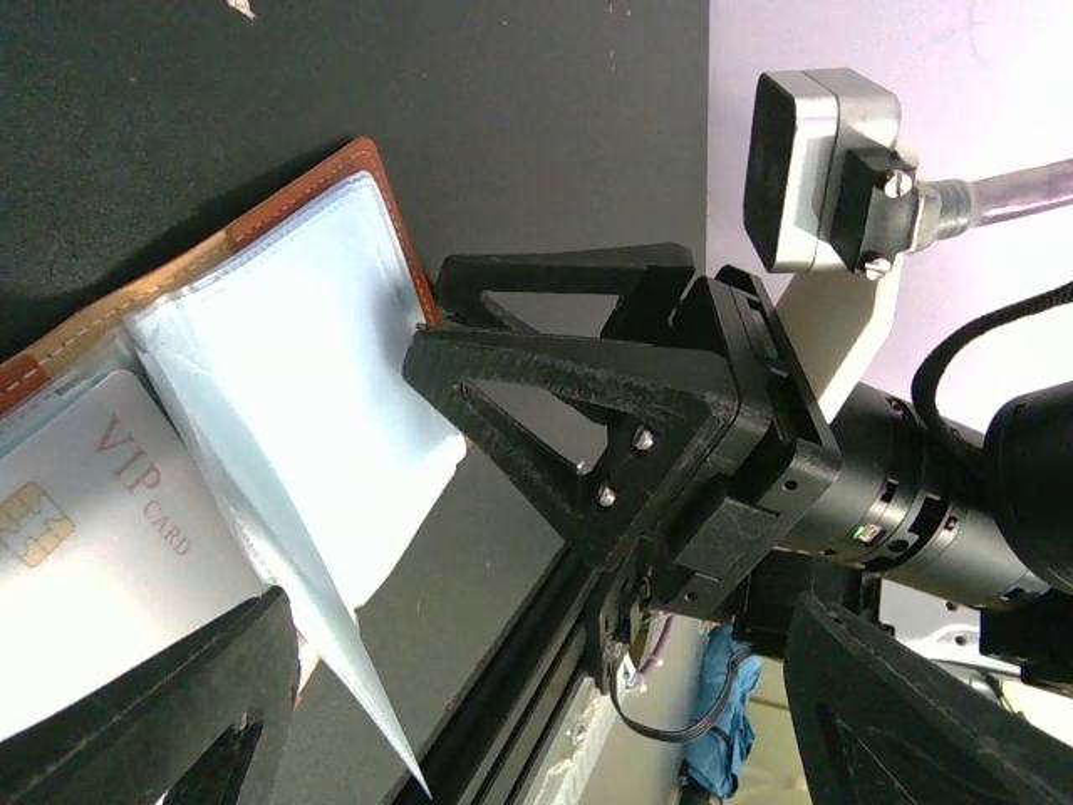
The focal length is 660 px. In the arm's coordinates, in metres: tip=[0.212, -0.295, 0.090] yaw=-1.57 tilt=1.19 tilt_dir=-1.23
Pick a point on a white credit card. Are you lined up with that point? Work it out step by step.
White credit card: at (121, 557)
Going straight down, the gripper lands at: (180, 557)
Error right in the image ≈ -0.011 m
Error up in the image ≈ 0.004 m
Image right, in the arm's axes = (cos(yaw), sin(yaw)) = (cos(-1.57), sin(-1.57)) = (0.001, -1.000)
Image up, in the arm's axes = (-sin(yaw), cos(yaw)) = (1.000, 0.001)
Move = error right × image right + error up × image up = -0.011 × (0.001, -1.000) + 0.004 × (1.000, 0.001) = (0.004, 0.011) m
Goal = tip + move = (0.212, -0.295) + (0.004, 0.011) = (0.216, -0.284) m
Distance to move = √(0.004² + 0.011²) = 0.012 m
Lined up (within 0.02 m)? 0.012 < 0.02, so yes
